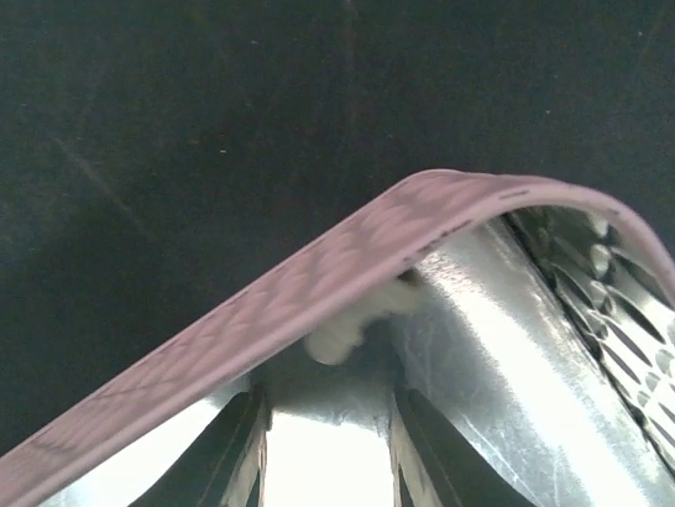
1. What's the camera's distance to point (403, 481)?
A: 8.6 centimetres
B: 5.5 centimetres
A
2. Distance from point (108, 1) to point (33, 377)?
A: 8.0 centimetres
B: 2.1 centimetres
C: 4.1 centimetres
D: 15.4 centimetres
A
3. So how far away from us is point (257, 88) in this picture?
A: 35.8 centimetres
B: 4.7 centimetres
C: 18.2 centimetres
D: 9.2 centimetres
D
4. Give the depth of point (359, 451) relative to the camera.
A: 20.2 centimetres
B: 10.4 centimetres
B
5. From the camera, how far is point (129, 82)?
A: 9.2 centimetres
B: 13.6 centimetres
A
6. Depth reading at point (228, 451)?
A: 12.9 centimetres
B: 6.7 centimetres
B
